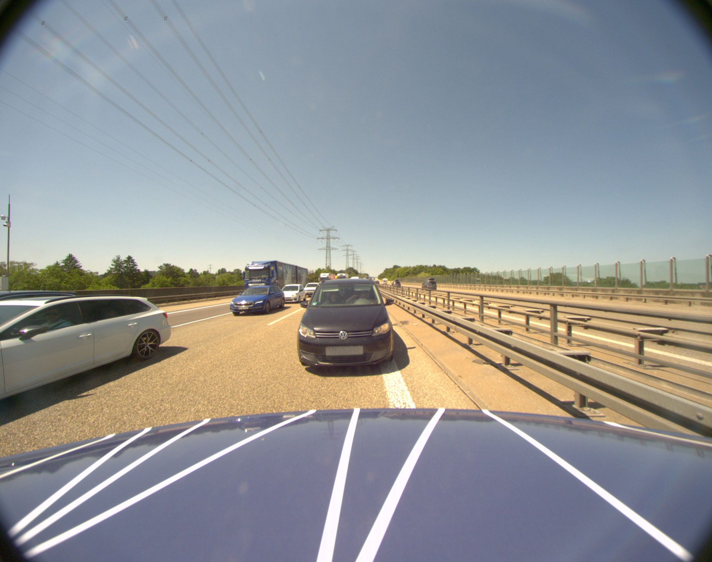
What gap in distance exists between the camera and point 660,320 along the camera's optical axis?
37.6 ft

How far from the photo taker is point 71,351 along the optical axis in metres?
3.88

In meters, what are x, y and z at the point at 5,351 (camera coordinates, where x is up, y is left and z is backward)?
(-0.87, 4.53, -3.22)

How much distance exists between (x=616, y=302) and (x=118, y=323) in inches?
1238

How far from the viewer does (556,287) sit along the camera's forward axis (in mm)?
30145

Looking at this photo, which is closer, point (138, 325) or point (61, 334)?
point (61, 334)

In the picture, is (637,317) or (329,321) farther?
(637,317)

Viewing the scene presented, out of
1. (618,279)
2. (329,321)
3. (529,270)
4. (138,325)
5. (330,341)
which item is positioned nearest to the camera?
(330,341)

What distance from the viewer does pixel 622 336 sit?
15.0 ft

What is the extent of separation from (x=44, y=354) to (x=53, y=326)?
0.70m

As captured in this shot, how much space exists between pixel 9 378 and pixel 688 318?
74.0ft

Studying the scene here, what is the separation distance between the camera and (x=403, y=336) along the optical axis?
7.32 m

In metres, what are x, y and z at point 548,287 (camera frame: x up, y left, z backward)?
(-0.52, -24.02, -31.34)

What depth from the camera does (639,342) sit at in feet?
12.8

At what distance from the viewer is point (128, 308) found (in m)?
5.30

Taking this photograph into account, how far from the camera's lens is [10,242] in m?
11.9

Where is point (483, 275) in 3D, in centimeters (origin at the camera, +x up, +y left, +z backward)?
(169, -2476, -4900)

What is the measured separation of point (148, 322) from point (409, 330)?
6682 mm

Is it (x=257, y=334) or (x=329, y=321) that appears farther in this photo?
(x=257, y=334)

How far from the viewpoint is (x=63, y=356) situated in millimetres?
3781

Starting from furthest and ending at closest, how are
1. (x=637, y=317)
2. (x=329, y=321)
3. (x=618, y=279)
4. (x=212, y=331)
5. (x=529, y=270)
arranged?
(x=529, y=270)
(x=618, y=279)
(x=637, y=317)
(x=212, y=331)
(x=329, y=321)

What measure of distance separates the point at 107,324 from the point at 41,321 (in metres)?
0.91

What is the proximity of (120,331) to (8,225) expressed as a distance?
46.8ft
